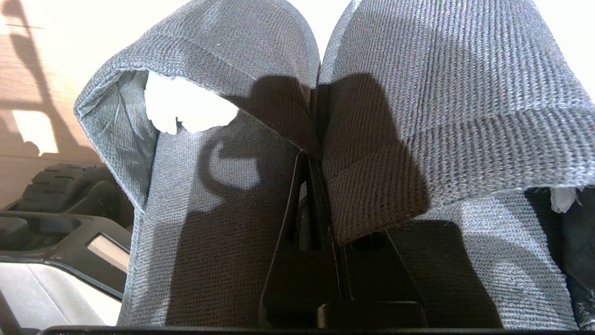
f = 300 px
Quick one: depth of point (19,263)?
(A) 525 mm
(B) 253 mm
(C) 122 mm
(B) 253 mm
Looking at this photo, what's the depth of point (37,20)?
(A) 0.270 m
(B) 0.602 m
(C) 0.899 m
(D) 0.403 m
(D) 0.403 m
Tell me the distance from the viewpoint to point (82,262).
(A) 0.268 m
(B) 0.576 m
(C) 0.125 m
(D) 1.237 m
(A) 0.268 m
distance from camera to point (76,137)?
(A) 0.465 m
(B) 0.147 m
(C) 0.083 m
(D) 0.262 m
(A) 0.465 m
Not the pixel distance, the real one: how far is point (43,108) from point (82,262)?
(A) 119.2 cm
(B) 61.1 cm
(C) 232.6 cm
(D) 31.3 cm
(D) 31.3 cm
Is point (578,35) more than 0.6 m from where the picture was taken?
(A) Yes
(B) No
(B) No
